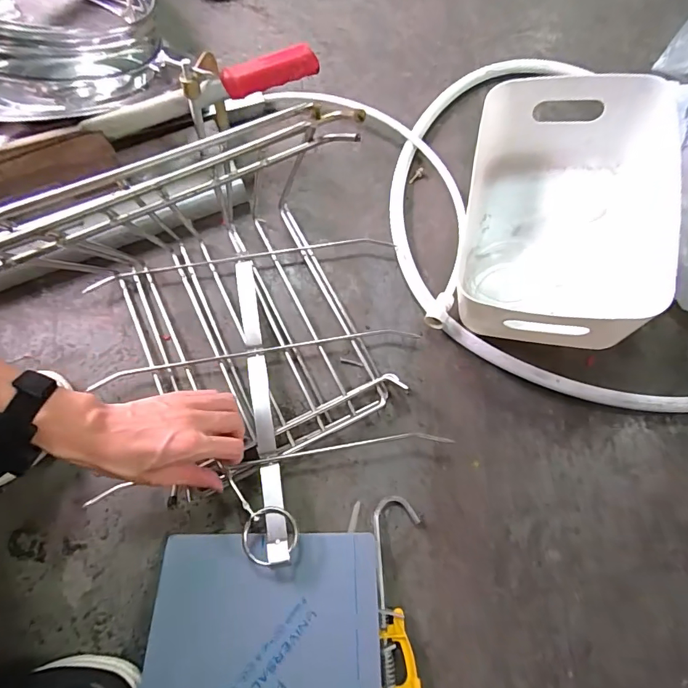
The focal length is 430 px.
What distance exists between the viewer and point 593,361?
0.530m

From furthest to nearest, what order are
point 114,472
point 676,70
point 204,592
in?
1. point 676,70
2. point 204,592
3. point 114,472

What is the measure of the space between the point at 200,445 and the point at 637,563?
1.579 ft

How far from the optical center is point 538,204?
0.586 metres

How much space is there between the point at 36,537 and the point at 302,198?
0.516 meters

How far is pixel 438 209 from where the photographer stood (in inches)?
23.58

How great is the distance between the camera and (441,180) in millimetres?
622

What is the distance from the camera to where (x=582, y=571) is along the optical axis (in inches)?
18.22

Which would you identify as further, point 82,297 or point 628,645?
point 82,297

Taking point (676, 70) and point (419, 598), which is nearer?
point (419, 598)

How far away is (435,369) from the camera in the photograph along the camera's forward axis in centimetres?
52.8

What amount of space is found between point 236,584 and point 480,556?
258 mm

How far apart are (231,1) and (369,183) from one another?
428 mm

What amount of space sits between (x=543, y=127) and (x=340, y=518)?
21.69 inches

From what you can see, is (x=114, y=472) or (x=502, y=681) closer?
(x=114, y=472)

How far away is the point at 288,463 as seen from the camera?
1.596 feet

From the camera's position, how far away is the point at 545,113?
0.556 metres

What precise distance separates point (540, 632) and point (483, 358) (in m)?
0.294

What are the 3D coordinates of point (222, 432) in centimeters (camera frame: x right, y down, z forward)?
(-12.3, 8.9, 43.1)

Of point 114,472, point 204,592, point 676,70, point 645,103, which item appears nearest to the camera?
point 114,472

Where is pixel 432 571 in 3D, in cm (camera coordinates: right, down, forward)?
(9.4, 24.4, 45.9)

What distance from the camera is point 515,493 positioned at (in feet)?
1.600

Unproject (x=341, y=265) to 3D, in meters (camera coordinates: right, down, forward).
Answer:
(-0.003, -0.103, 0.573)
